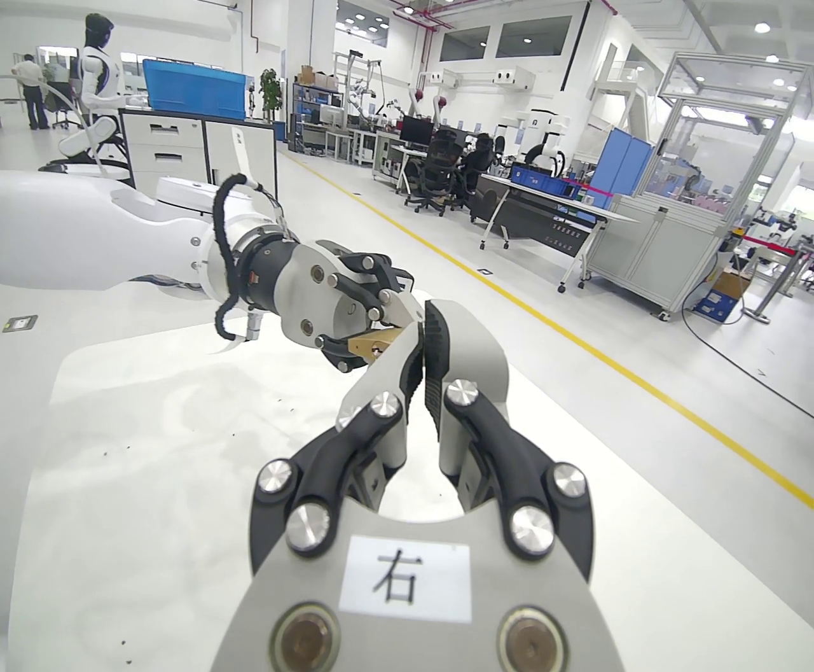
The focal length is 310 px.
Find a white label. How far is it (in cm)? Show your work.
Location: (391, 577)
Opposite edges: (344, 573), (470, 584)
Span in pixels = sqrt((470 - 344)**2 + (584 - 573)**2) = 126 px
Actual span ~ 2.2 cm
Distance from the camera = focal length * actual span / span in pixels = 310 * 2.2 / 126 = 5.4 cm
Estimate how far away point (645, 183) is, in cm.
256.3
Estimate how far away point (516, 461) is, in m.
0.070
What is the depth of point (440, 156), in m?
3.784
